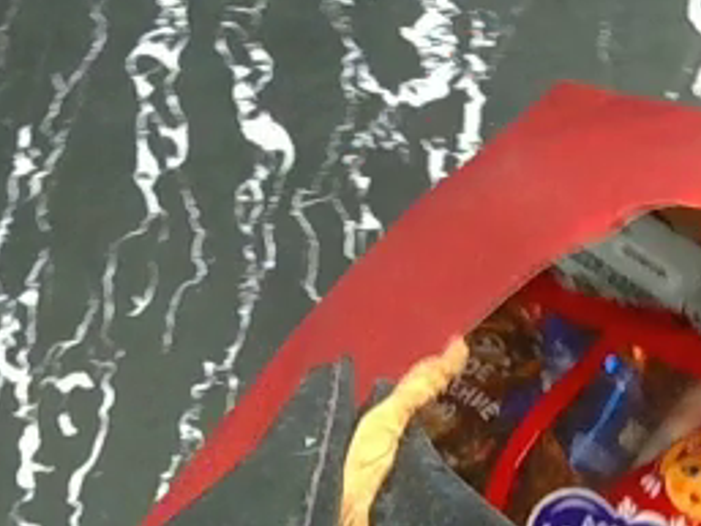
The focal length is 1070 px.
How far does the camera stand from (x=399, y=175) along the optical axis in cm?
50.9

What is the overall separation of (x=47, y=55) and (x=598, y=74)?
28.3 centimetres

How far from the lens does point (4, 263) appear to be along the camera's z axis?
0.533 meters

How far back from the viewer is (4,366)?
518 mm

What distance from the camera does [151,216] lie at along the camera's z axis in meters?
0.526

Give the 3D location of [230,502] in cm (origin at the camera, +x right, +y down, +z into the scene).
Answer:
(-1.1, 2.2, 9.8)

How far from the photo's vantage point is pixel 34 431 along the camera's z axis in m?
0.506

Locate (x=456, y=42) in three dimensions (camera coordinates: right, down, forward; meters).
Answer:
(0.052, -0.108, 0.523)

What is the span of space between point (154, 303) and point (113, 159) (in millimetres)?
80

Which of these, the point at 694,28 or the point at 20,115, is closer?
the point at 694,28

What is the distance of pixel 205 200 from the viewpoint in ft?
1.716

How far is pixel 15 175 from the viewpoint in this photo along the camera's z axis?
0.546m

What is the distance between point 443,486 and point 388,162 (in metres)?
0.416

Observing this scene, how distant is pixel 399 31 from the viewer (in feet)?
1.740

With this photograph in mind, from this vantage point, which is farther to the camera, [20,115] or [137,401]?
[20,115]

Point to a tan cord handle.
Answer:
[366,502]

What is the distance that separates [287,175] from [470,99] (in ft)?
0.313
